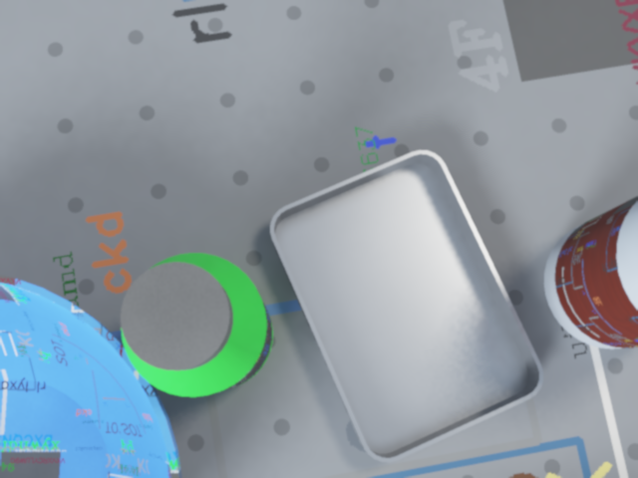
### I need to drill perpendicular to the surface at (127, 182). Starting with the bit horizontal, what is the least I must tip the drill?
90 deg

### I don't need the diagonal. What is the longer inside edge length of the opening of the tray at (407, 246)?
11.1 centimeters

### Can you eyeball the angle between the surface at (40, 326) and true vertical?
32 deg

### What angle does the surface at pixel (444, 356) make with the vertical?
90 deg

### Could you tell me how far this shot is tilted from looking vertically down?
10 deg

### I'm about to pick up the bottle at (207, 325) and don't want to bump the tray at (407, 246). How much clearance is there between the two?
1.4 centimeters

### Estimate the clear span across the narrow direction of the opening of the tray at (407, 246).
7.8 centimeters

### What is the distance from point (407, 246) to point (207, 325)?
15.1 centimeters

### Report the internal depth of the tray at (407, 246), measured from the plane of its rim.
1.6 centimeters

